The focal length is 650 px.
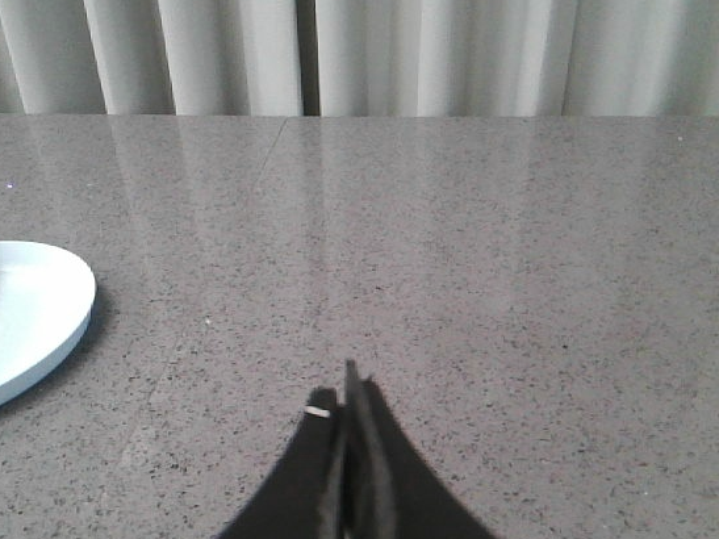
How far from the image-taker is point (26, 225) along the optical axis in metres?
0.535

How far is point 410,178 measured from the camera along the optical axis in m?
0.607

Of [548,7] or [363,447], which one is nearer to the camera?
[363,447]

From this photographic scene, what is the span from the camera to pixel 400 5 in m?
0.714

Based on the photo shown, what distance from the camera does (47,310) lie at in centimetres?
42.3

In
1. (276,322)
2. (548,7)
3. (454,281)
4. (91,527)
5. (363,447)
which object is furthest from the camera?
(548,7)

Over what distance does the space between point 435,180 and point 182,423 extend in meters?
0.347

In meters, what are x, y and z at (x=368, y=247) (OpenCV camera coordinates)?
(0.007, -0.017, 0.496)

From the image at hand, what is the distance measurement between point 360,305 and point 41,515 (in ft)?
0.718

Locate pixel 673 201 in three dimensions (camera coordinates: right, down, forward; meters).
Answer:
(0.263, -0.057, 0.556)

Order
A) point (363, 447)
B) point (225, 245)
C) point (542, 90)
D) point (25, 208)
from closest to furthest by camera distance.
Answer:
point (363, 447) → point (225, 245) → point (25, 208) → point (542, 90)

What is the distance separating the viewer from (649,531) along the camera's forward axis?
28.7cm

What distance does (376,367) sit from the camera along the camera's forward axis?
1.244 feet

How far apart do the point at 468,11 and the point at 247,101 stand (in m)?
0.279

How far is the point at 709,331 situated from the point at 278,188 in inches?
14.17

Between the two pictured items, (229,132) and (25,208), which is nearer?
(25,208)

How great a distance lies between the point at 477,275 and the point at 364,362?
12.4cm

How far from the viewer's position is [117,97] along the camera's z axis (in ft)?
2.523

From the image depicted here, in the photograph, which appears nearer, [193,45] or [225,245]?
[225,245]

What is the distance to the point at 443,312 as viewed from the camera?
0.425 metres

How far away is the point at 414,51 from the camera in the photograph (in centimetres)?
73.6

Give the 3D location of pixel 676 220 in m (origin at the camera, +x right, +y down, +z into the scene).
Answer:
(0.252, -0.039, 0.528)

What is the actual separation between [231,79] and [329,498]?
30.14 inches
